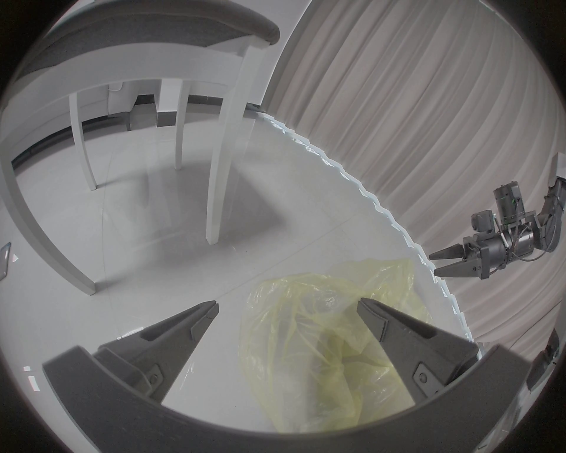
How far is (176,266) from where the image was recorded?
31.1cm

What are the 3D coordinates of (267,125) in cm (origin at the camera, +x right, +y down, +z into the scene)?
(-15.9, -102.6, 136.4)

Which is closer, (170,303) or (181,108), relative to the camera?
(170,303)

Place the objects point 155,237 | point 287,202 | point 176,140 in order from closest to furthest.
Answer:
point 155,237, point 176,140, point 287,202

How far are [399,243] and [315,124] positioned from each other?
1.270 meters

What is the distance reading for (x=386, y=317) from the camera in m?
0.063

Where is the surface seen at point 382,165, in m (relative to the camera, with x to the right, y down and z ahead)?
(0.764, -0.483, 1.009)

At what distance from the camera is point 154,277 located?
10.69 inches

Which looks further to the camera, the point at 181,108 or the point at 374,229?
the point at 374,229

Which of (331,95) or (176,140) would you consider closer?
(176,140)

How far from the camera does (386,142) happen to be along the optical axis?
94.1 centimetres

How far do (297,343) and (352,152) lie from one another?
4.443 feet

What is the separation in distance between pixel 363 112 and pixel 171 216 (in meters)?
1.427

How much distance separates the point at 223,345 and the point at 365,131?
1496 mm

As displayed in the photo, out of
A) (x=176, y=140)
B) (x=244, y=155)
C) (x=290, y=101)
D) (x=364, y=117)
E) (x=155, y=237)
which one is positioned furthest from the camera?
(x=290, y=101)

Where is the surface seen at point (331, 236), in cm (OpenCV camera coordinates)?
(19.8, 3.9, 61.2)

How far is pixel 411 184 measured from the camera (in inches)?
34.85

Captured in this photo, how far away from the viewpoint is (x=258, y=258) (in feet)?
1.380

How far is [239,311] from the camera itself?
0.312 metres

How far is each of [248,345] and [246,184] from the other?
1.812ft

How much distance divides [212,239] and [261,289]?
17.7 cm

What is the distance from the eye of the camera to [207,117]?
0.986 meters

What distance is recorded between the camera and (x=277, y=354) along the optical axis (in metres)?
0.249
